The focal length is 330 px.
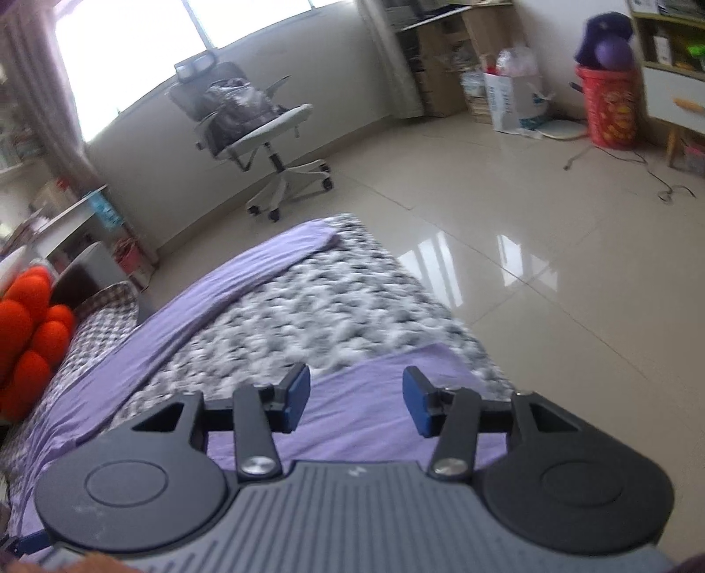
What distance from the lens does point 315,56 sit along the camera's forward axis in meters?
1.86

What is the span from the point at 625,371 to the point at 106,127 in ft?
9.28

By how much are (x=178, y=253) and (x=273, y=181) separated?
0.87 m

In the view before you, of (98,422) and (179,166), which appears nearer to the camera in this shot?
(98,422)

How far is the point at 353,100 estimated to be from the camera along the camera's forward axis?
210.9 cm

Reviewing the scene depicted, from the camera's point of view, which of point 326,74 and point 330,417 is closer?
point 330,417

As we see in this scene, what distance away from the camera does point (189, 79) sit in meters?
1.46

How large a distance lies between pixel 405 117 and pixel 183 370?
2.31 m

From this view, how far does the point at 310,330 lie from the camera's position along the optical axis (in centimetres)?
26.5

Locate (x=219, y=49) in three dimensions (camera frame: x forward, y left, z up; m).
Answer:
(1.628, 0.908, 1.655)

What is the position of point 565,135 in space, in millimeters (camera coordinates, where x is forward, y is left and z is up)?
(1163, -986, 734)

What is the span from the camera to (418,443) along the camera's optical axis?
0.16 metres

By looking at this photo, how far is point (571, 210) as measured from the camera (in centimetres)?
83.6

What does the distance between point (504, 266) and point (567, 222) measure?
27.1 centimetres

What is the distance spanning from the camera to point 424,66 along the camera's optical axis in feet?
5.89

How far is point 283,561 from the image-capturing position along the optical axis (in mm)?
34

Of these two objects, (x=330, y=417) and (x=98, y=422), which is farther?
(x=98, y=422)

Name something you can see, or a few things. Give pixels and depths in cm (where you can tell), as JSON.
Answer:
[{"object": "glossy tiled floor", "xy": [550, 273], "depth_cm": 71.5}, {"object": "red bucket", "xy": [610, 106]}, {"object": "paper bag", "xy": [513, 101], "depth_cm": 126.0}]
